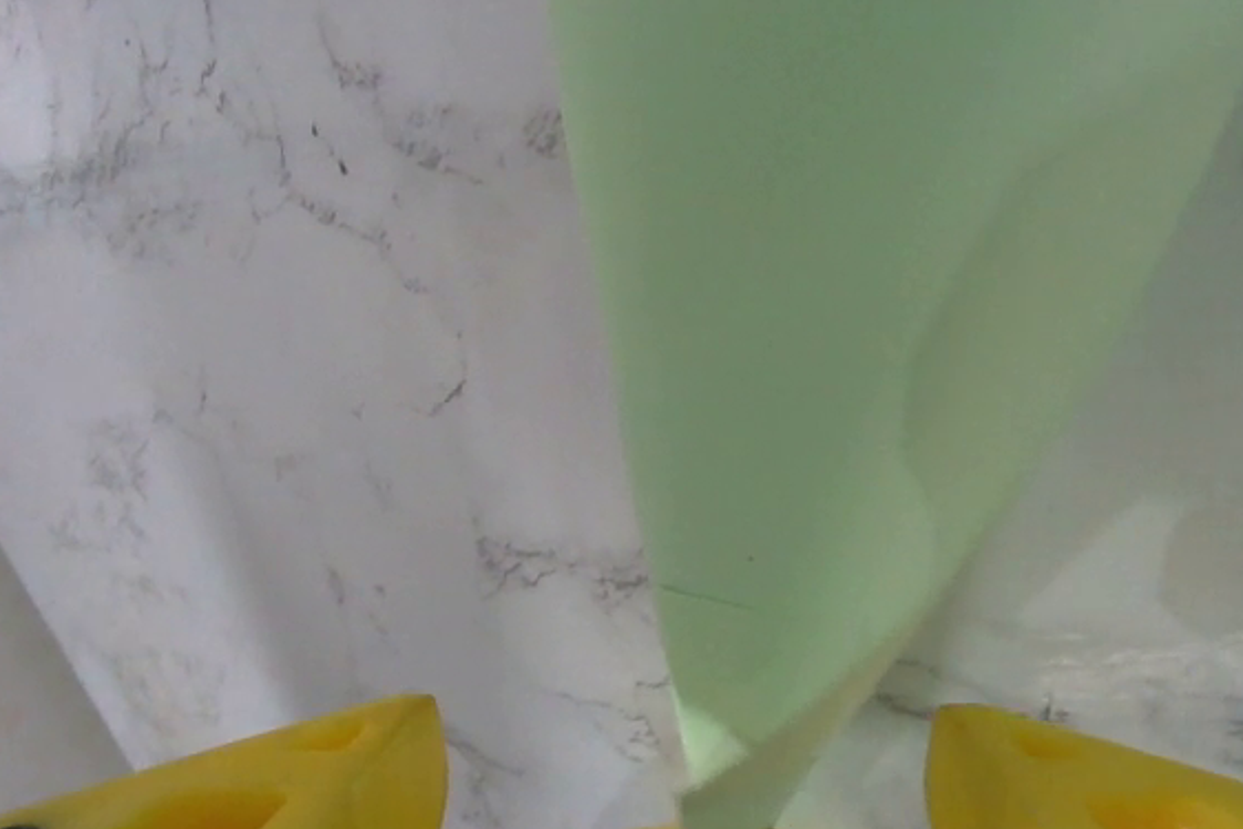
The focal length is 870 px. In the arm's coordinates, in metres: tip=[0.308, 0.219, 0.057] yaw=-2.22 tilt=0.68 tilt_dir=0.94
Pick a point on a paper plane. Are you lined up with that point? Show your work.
Paper plane: pixel (905, 270)
Where the gripper would land if lowered straight down: (878, 563)
Error right in the image: about 0.000 m
Error up in the image: about 0.043 m
Image right, in the arm's axes = (cos(yaw), sin(yaw)) = (cos(-2.22), sin(-2.22)) = (-0.605, -0.797)
Image up, in the arm's axes = (-sin(yaw), cos(yaw)) = (0.797, -0.605)
Move = error right * image right + error up * image up = 0.000 * (-0.605, -0.797) + 0.043 * (0.797, -0.605) = (0.034, -0.026) m
Target = tip + move = (0.308, 0.219) + (0.034, -0.026) = (0.342, 0.193) m
Distance to move = sqrt(0.034^2 + (-0.026)^2) = 0.043 m
Lined up (within 0.02 m)? 0.043 >= 0.02, so no
